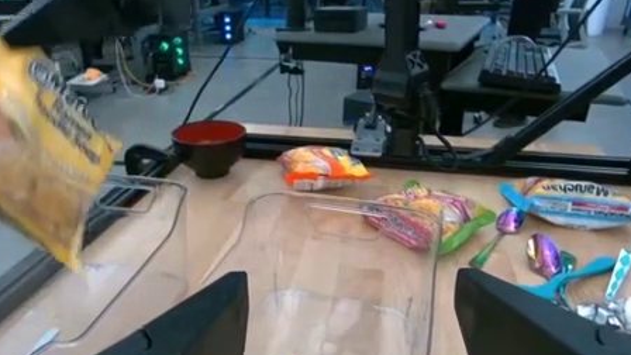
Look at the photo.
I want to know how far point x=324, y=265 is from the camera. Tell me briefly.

The range from the camera to point x=324, y=265 is 0.50 m.

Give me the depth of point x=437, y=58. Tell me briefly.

The camera sees point x=437, y=58 at a depth of 1.08 m.

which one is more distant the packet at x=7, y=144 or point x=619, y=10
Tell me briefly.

Measured from the camera, the farther of the packet at x=7, y=144 and point x=619, y=10 is point x=619, y=10.

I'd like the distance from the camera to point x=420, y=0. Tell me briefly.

Point x=420, y=0 is at a depth of 0.64 m.

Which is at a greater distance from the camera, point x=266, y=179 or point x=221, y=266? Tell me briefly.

Between point x=266, y=179 and point x=221, y=266, the more distant from the lens is point x=266, y=179.

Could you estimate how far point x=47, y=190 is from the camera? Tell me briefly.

The depth of point x=47, y=190 is 0.32 m.

